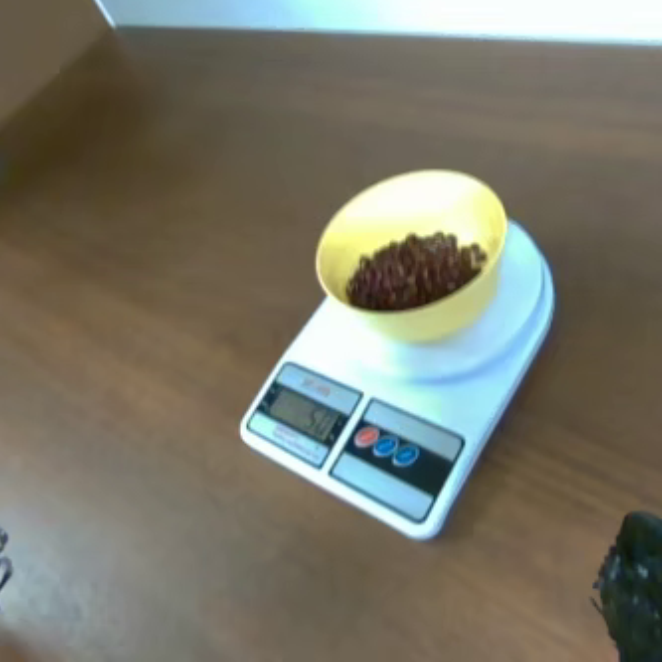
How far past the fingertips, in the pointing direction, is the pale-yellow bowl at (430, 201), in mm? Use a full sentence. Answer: In the pointing direction, the distance still to close between the jaws and the pale-yellow bowl at (430, 201) is 354 millimeters.
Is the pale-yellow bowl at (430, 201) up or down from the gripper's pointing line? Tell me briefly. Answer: Move the gripper down.
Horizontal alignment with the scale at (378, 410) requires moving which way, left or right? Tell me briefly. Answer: The scale at (378, 410) is positioned to the gripper's right.
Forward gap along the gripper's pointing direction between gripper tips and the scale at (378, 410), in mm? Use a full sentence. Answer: To be level with the scale at (378, 410), the gripper must still advance 267 millimeters.
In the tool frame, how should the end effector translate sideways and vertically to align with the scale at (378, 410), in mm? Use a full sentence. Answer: It's 42 millimeters to the right and 156 millimeters down in the gripper's frame.
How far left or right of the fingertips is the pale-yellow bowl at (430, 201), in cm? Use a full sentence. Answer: The TCP must translate sideways to align with the pale-yellow bowl at (430, 201), by 8.0 centimeters to the right.
